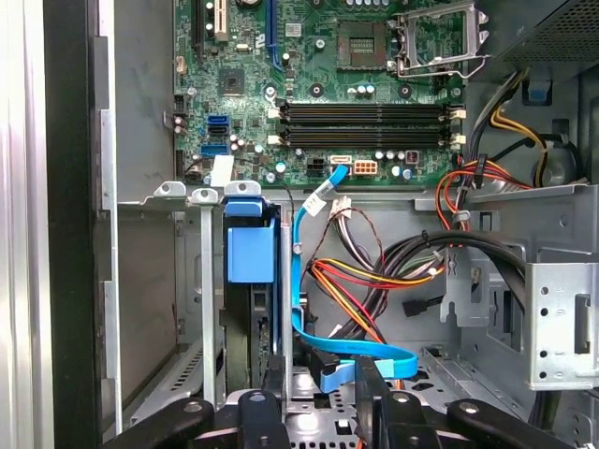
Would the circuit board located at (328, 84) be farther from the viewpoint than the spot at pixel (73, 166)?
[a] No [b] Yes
b
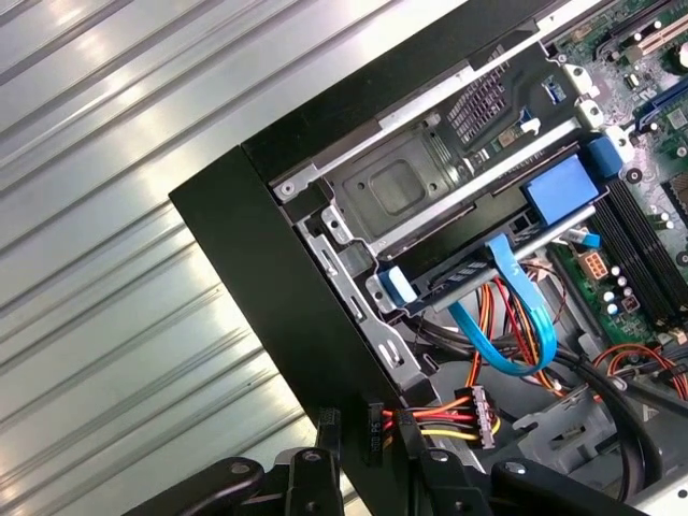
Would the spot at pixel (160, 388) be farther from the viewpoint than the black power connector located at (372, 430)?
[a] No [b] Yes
b
